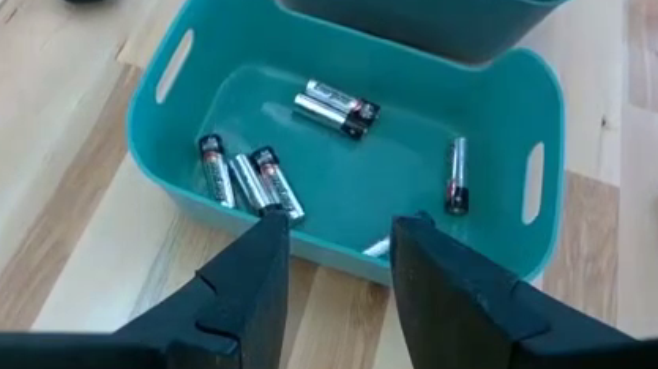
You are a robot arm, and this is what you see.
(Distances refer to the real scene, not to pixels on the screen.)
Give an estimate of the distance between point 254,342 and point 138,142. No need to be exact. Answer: 18 cm
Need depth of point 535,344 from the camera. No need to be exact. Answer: 6 cm
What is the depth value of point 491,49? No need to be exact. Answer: 35 cm
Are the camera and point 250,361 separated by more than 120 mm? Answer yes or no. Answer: no
